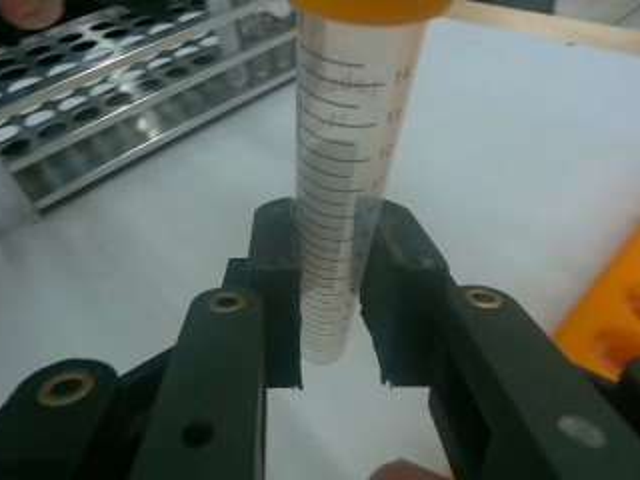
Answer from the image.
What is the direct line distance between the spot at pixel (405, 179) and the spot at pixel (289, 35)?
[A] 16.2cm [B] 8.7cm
A
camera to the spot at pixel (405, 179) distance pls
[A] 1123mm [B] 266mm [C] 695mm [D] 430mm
B
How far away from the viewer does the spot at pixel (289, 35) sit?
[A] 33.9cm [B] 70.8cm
A
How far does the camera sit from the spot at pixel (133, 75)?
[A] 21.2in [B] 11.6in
B
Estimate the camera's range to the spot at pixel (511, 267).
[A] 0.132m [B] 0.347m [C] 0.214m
C
